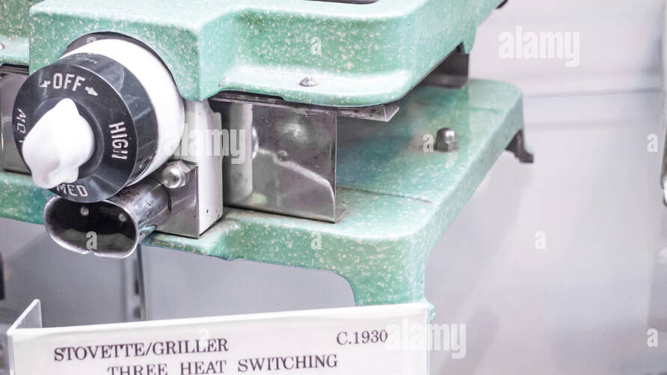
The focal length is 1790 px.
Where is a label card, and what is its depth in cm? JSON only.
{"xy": [217, 357], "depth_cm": 69.2}
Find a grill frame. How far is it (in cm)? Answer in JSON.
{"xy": [242, 19], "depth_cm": 72.1}
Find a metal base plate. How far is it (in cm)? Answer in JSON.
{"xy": [367, 197], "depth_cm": 77.0}
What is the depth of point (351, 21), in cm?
70.5
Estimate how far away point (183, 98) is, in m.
0.712
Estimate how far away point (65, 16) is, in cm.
71.8
